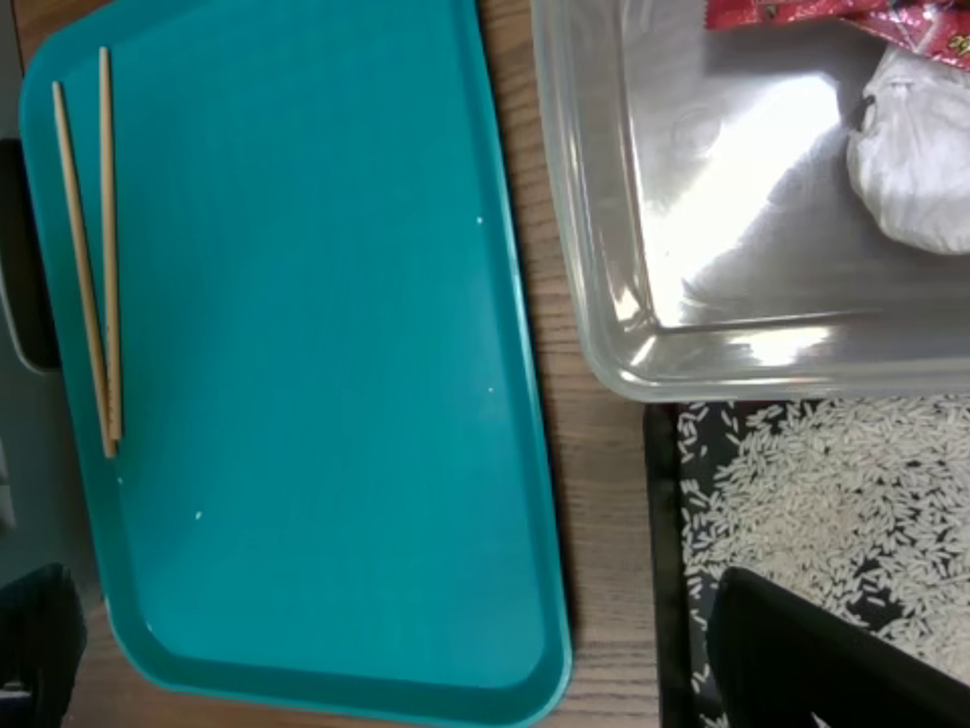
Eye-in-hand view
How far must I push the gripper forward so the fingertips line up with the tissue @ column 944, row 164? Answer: 14.3 centimetres
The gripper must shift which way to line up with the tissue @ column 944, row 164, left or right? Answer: Right
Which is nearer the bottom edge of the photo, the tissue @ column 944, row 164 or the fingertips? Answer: The fingertips
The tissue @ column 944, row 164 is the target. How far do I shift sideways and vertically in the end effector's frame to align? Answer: Right by 17.4 centimetres / up by 4.2 centimetres
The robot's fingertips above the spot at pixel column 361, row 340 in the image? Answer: No
